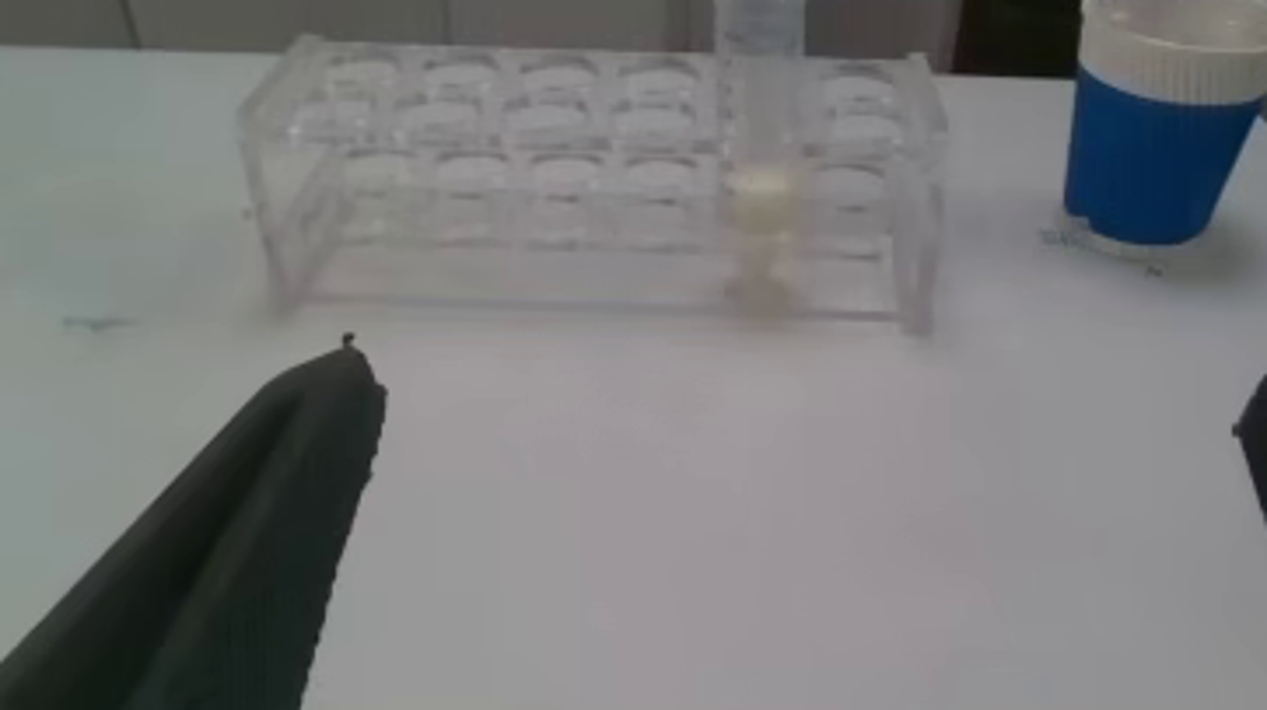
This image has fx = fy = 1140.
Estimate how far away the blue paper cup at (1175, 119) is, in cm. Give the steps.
Physical size ≈ 6.1 cm
Opposite edges: (1077, 109), (1248, 127)
Apparent size = sqrt((1248 - 1077)^2 + (127 - 109)^2) = 172 px
Distance from the camera = focal length * physical size / apparent size = 1140 * 6.1 / 172 = 40.4 cm
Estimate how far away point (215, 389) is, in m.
0.377
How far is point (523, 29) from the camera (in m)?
1.262
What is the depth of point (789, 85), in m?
0.378
